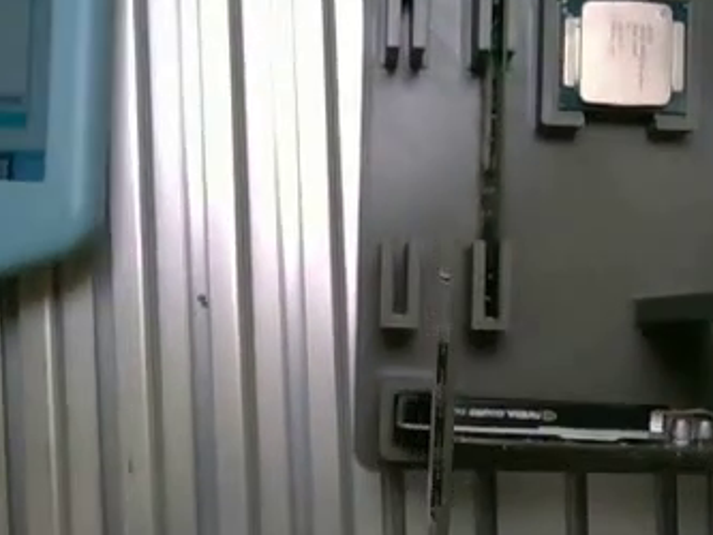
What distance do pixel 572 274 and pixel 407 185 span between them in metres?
0.079

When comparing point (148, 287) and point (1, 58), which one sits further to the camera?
point (148, 287)

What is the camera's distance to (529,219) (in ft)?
1.165

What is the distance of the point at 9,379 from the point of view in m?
0.358

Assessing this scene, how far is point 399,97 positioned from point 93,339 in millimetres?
165

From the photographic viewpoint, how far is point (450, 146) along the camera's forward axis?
1.173 ft

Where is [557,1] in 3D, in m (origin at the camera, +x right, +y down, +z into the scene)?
(0.082, -0.108, 0.352)

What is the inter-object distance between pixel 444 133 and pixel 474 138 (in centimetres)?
1.3

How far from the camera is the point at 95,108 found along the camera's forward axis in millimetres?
335

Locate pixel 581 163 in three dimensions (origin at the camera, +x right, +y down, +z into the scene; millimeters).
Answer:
(94, -43, 357)

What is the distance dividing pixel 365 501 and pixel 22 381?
0.509ft

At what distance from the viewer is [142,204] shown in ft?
1.194

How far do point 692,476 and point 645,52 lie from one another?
0.181 meters

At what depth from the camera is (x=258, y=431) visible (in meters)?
0.356

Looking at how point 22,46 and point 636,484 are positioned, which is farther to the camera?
point 636,484

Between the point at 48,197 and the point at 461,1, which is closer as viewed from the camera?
the point at 48,197

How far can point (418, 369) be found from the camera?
1.143ft

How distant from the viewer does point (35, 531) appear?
0.349 m

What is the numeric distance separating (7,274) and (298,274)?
11.6 centimetres

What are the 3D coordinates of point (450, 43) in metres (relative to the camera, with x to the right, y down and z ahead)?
(0.040, -0.093, 0.361)

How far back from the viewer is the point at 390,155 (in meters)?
0.357
